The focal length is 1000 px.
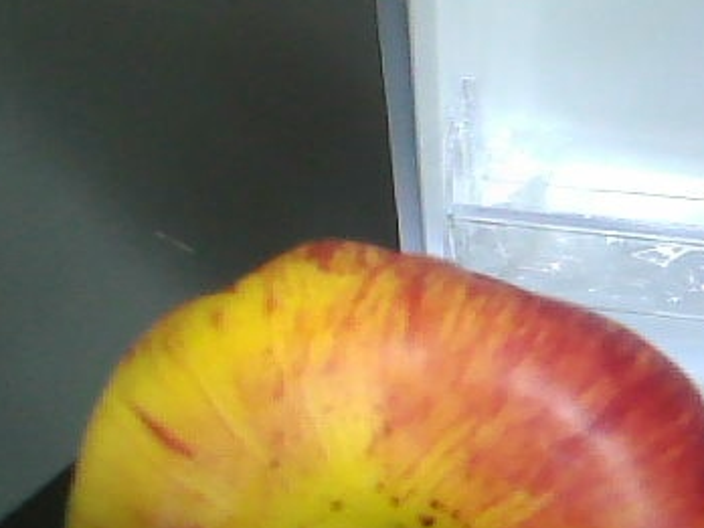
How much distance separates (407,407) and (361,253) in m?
0.018

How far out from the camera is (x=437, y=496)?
0.085 metres

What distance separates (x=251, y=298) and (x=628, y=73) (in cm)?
40.7

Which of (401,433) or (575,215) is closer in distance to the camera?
(401,433)

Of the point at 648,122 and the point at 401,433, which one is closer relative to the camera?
the point at 401,433

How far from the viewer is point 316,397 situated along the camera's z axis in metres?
0.087

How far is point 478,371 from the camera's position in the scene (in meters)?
0.087

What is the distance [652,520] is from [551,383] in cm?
1.4

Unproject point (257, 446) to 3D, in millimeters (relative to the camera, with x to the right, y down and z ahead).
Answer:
(-8, 16, 87)

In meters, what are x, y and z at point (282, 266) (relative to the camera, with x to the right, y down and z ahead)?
(-0.007, 0.000, 0.097)

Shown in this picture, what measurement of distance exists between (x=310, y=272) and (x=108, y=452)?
0.024 metres

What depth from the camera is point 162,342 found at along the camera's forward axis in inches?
3.66

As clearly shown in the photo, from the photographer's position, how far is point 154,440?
0.088 metres

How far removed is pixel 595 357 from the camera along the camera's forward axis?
0.089 meters

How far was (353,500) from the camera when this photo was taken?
8.6 centimetres

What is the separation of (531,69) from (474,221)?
7.8 cm

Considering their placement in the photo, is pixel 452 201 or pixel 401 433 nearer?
pixel 401 433

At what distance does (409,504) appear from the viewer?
86 millimetres

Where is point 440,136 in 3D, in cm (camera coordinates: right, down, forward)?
(4.2, -6.1, 47.4)

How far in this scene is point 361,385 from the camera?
0.087 meters
